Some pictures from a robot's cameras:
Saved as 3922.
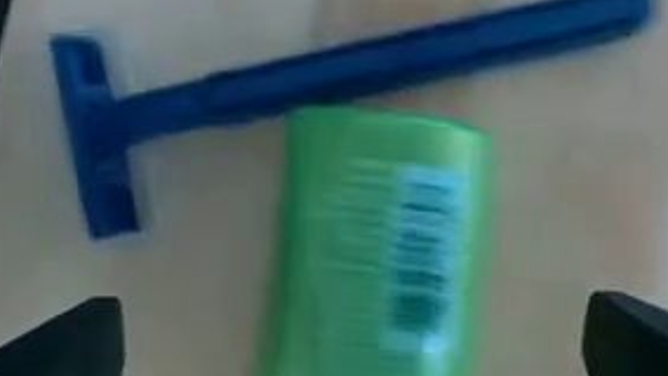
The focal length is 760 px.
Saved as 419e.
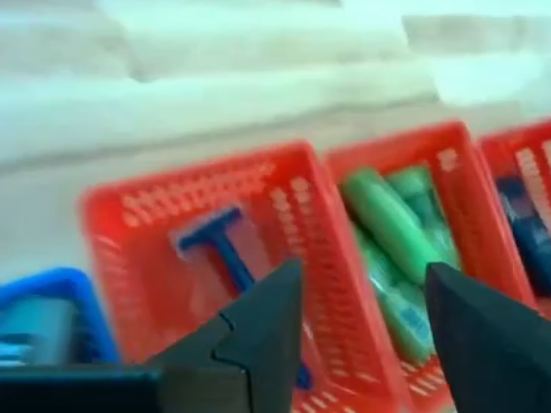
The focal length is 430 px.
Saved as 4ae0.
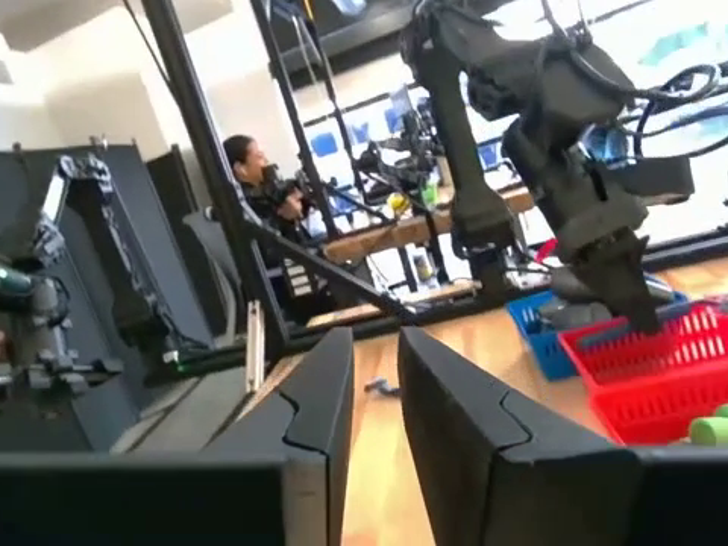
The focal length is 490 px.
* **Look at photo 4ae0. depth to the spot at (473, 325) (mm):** 684
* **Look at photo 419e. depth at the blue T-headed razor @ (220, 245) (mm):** 263
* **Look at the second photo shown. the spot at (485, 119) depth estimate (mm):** 404
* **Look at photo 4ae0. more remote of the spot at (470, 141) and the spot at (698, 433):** spot at (470, 141)
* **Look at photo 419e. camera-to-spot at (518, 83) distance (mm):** 439
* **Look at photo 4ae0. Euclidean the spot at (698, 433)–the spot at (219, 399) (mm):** 664
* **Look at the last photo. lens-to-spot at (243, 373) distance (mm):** 822
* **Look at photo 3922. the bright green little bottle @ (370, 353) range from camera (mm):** 120
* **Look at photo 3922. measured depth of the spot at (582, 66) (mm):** 146
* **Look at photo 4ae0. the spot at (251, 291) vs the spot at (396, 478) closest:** spot at (396, 478)
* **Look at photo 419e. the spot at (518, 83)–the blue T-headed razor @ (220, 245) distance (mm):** 383
